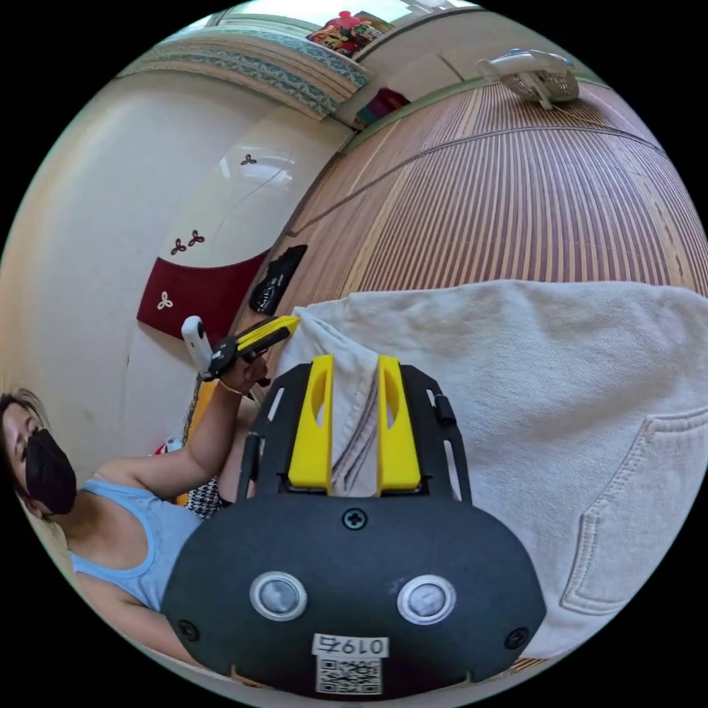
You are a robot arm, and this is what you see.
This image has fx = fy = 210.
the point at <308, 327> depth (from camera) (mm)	430
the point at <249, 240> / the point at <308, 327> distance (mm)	1388
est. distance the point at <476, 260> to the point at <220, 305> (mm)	1614
